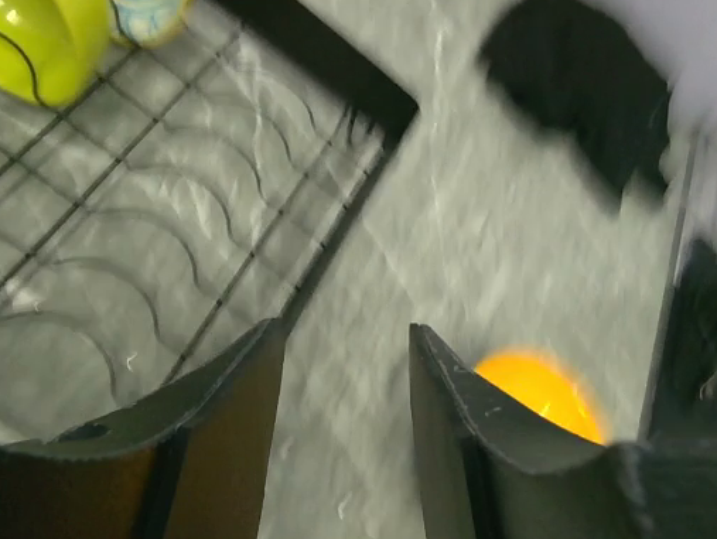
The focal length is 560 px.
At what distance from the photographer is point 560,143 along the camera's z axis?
1.698ft

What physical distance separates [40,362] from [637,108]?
22.35 inches

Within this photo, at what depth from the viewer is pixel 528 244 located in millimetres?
453

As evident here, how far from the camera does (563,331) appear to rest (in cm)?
43.6

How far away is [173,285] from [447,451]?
271mm

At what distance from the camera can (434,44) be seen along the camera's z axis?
0.490 meters

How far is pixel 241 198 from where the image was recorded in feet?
1.169

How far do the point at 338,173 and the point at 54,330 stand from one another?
0.206 meters

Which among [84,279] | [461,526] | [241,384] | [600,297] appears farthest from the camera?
[600,297]

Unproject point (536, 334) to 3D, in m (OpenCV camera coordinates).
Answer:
(0.137, 0.050, 0.423)

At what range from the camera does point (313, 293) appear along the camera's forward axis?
355mm

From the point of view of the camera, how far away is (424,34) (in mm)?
489

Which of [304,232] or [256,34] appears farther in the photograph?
[256,34]

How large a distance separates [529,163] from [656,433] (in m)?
0.248

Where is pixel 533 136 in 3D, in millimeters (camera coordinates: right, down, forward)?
(161, -122, 503)

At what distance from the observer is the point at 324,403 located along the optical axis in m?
0.333

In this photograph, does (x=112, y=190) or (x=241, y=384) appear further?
(x=112, y=190)

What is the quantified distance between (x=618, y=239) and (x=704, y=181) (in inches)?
7.24

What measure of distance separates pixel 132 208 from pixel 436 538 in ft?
0.943

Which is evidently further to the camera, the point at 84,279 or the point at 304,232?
the point at 304,232

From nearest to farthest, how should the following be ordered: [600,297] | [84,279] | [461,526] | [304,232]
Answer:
[461,526]
[84,279]
[304,232]
[600,297]

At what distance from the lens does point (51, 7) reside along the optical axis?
1.004 ft

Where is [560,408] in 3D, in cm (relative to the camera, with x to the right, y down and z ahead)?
(13.3, 9.1, 36.1)
